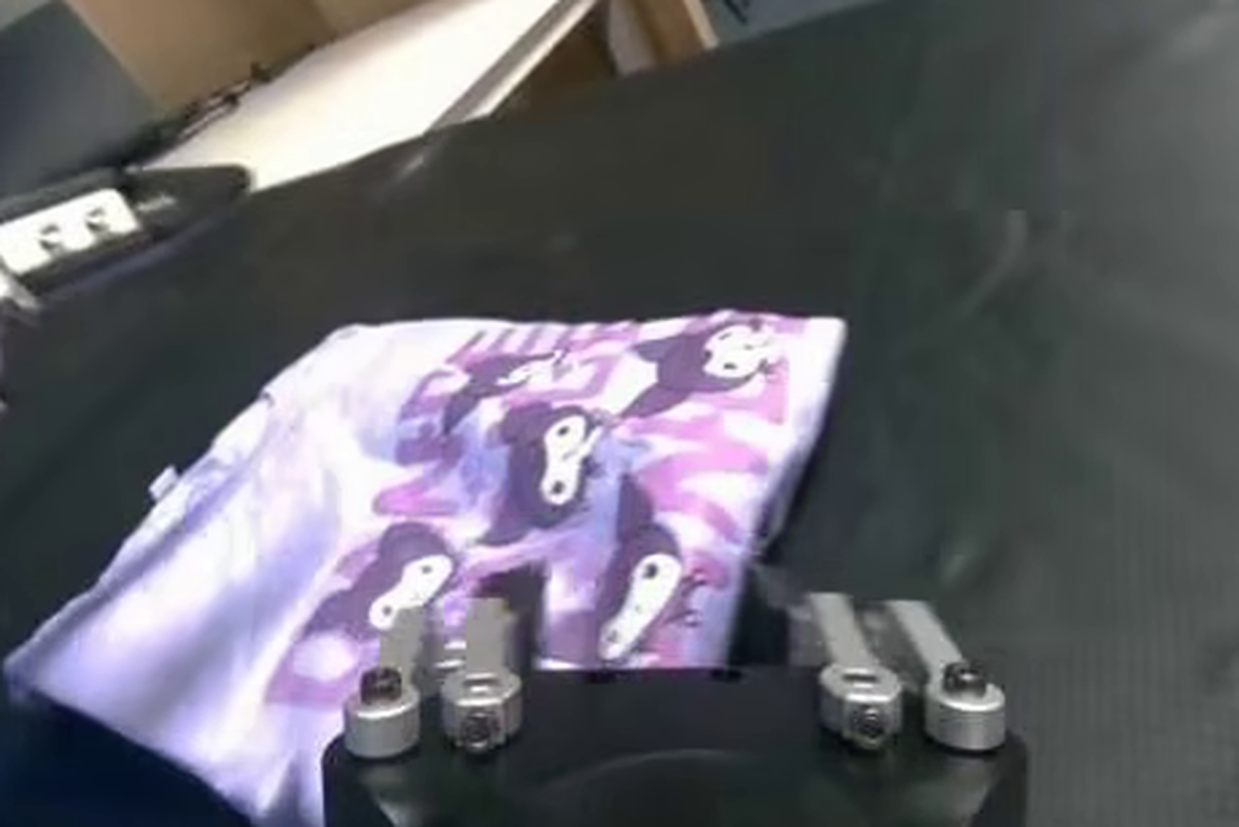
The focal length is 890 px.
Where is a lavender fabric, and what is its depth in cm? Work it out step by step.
Position in the image: (453, 451)
Opposite edges: (78, 710), (840, 348)
Span in pixels = √((840 − 78)² + (710 − 348)²) = 844 px
Real span ≈ 26.7 cm
Depth = focal length × real span ÷ span in pixels = 890 × 26.7 ÷ 844 = 28.2 cm
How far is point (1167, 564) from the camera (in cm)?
19.7
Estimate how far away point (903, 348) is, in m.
0.287
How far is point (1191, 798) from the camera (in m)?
0.163
